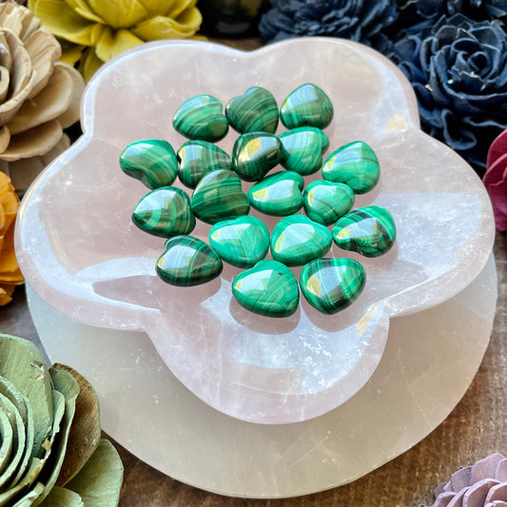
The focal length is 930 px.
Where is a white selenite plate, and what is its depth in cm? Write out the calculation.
Location: (282, 448)
Opposite edges: (104, 414), (469, 383)
Size in pixels = sqrt((469 - 104)^2 + (414 - 383)^2) = 366 px
Physical size ≈ 9.5 cm
Depth = focal length * physical size / size in pixels = 930 * 9.5 / 366 = 24.1 cm
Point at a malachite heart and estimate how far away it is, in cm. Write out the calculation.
Location: (267, 289)
Opposite edges: (232, 282), (299, 297)
Size in pixels = sqrt((299 - 232)^2 + (297 - 282)^2) = 69 px
Physical size ≈ 1.7 cm
Depth = focal length * physical size / size in pixels = 930 * 1.7 / 69 = 22.9 cm
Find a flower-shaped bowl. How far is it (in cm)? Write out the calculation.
Location: (206, 316)
Opposite edges: (20, 217), (492, 236)
Size in pixels = sqrt((492 - 20)^2 + (236 - 217)^2) = 472 px
Physical size ≈ 12.6 cm
Depth = focal length * physical size / size in pixels = 930 * 12.6 / 472 = 24.8 cm
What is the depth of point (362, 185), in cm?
25.2
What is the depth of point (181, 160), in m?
0.253
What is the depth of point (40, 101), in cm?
27.5
